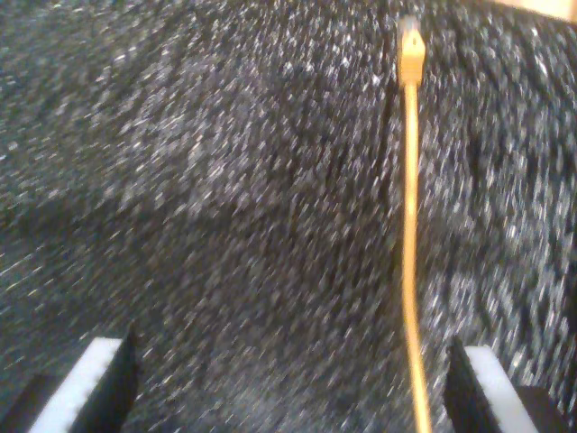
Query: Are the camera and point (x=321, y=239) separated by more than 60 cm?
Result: no
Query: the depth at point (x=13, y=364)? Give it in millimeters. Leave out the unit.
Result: 302
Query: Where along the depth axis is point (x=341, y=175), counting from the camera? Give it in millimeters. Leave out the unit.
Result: 299
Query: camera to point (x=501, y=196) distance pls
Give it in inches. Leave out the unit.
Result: 11.6
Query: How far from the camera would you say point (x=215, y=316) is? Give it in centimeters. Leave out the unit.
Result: 30.0
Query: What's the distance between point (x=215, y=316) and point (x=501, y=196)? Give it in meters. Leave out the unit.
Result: 0.167
